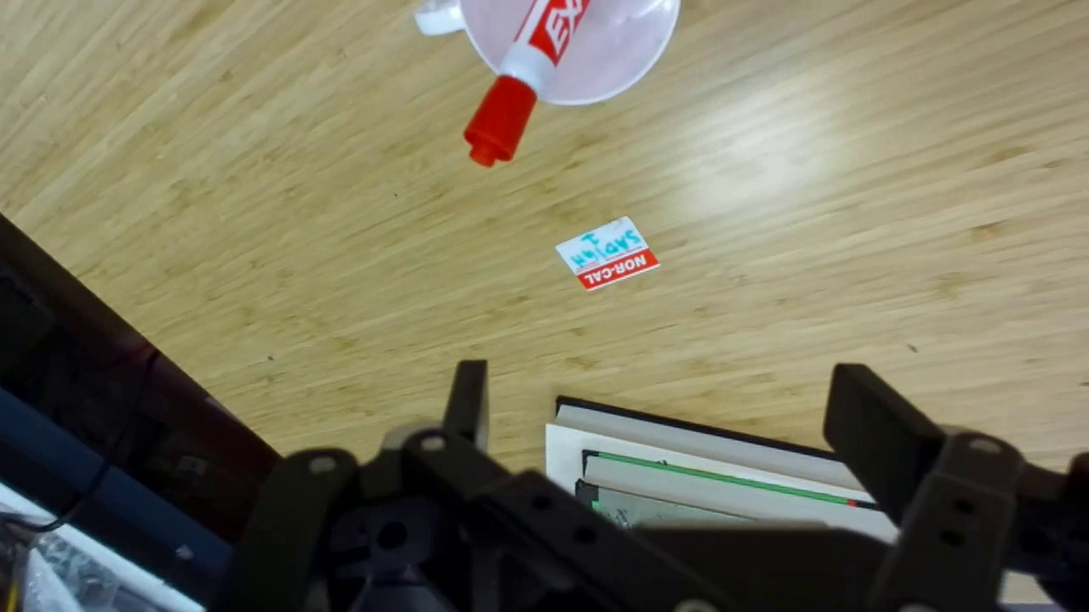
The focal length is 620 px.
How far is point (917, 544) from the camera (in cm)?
8.2
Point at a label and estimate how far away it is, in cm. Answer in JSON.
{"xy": [607, 256], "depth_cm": 37.0}
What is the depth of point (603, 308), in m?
0.400
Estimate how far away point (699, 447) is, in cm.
45.4
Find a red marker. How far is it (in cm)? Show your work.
Location: (534, 53)
Endpoints: (500, 65), (544, 87)
Size in the image = √((544 - 500)² + (87 - 65)²) = 49 px
Physical size ≈ 1.6 cm
Depth = focal length × physical size / size in the image = 620 × 1.6 / 49 = 20.2 cm
